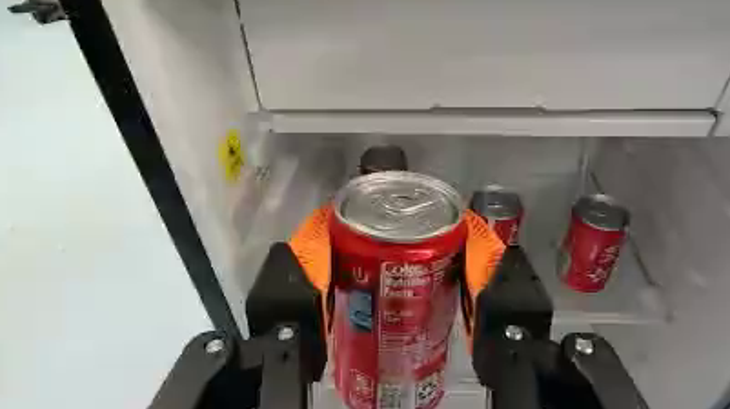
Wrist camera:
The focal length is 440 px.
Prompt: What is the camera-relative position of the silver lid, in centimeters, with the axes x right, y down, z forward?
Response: [19.9, 5.6, 44.9]

